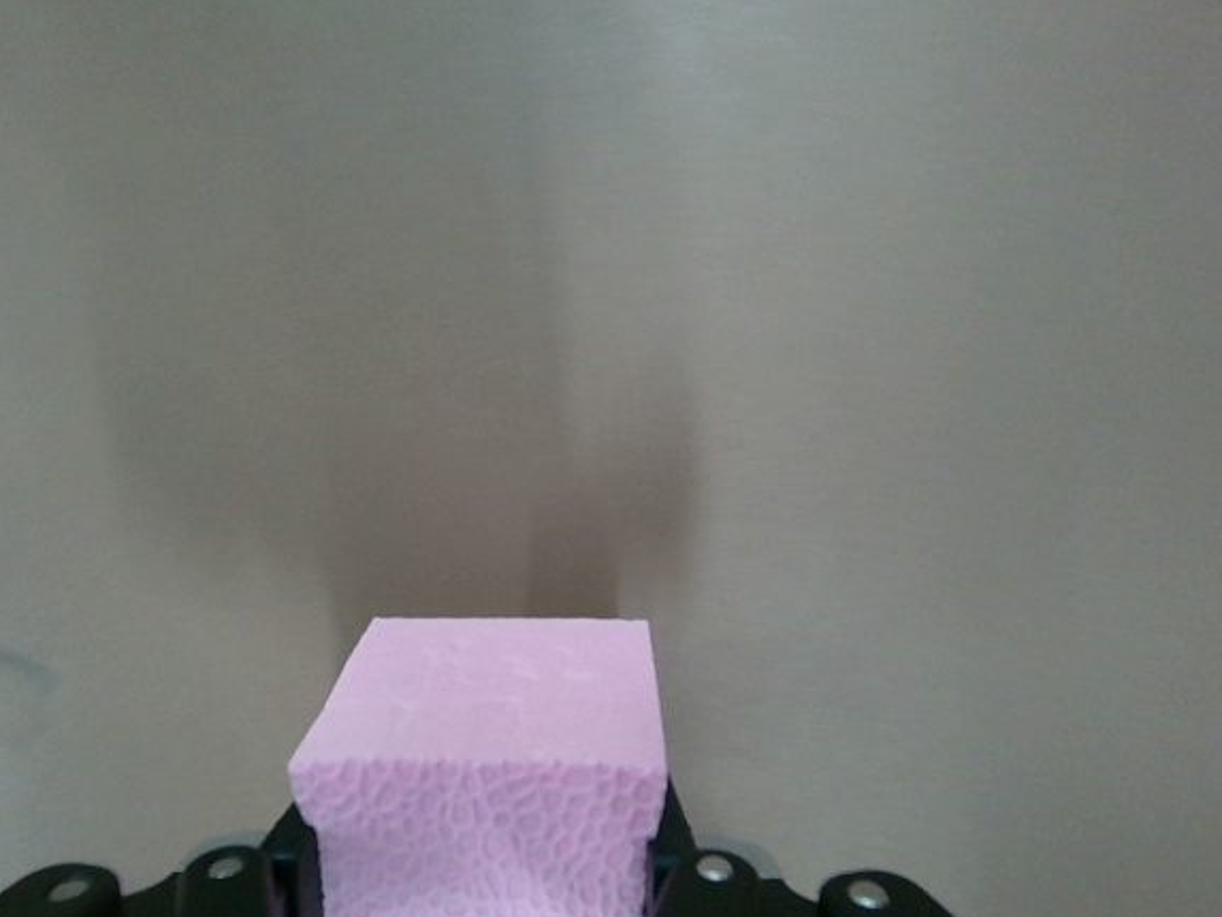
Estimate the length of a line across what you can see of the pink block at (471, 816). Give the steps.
Physical span ≈ 5.1 cm
Endpoints: (303, 816), (657, 816)
Span in pixels = 657 - 303 = 354 px
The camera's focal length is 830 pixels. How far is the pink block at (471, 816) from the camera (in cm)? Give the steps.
Depth = focal length * physical span / span in pixels = 830 * 5.1 / 354 = 12.0 cm
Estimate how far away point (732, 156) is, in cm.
19.0
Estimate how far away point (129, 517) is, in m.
0.21
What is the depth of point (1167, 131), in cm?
18.4
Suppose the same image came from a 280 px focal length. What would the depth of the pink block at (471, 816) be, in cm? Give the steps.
Depth = focal length * physical span / span in pixels = 280 * 5.1 / 354 = 4.0 cm
